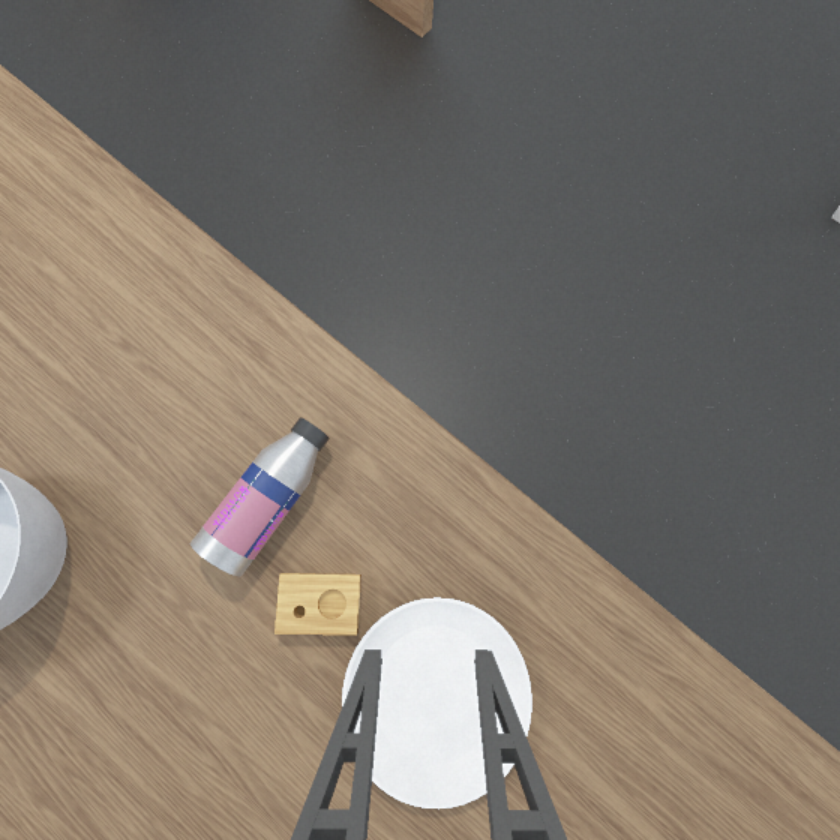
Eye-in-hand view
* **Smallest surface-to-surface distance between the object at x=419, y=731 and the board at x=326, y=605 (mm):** 5 mm
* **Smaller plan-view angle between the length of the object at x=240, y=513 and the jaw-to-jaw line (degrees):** 56 degrees
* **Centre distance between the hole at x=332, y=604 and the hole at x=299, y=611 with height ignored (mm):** 25 mm
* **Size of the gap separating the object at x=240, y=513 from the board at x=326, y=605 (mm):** 23 mm
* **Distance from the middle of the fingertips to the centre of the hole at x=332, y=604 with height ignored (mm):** 57 mm
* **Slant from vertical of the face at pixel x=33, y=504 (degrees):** 8 degrees
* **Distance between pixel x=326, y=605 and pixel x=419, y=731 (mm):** 117 mm
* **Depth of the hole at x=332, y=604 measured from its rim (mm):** 7 mm
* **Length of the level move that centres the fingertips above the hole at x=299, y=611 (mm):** 82 mm
